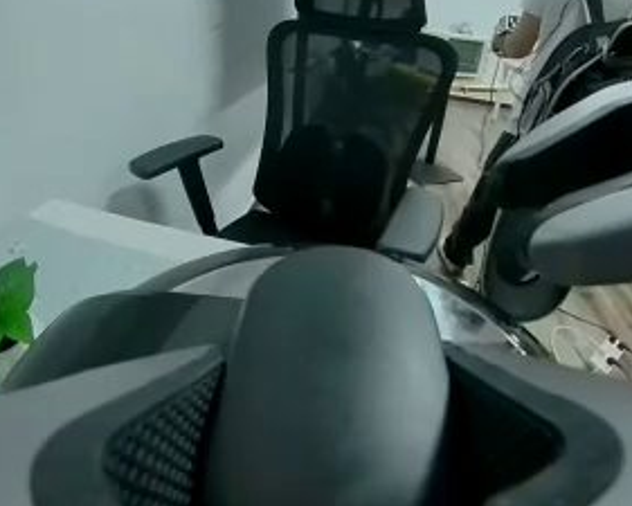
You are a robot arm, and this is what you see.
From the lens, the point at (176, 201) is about 99.2 cm away.
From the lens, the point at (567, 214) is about 8.5 cm away.
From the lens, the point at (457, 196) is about 216.3 cm away.
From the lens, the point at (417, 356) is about 10.3 cm away.
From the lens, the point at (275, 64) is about 85.5 cm away.
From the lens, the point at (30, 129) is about 44.0 cm away.
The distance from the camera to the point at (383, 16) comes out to 70.1 cm.
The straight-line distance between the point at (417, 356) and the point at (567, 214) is 6.2 cm.
